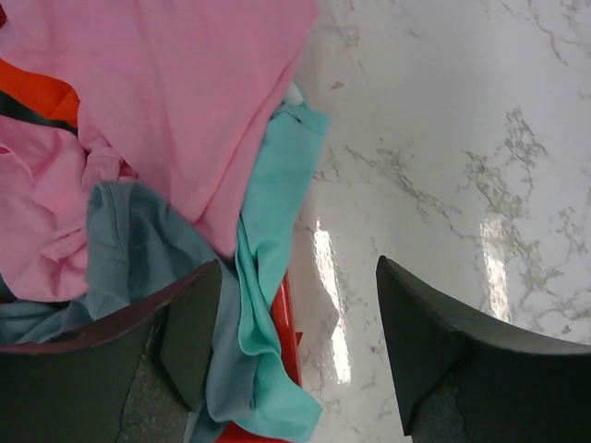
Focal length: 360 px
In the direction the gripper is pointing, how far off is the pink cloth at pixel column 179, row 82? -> 0.159 meters
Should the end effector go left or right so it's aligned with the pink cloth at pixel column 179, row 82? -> left
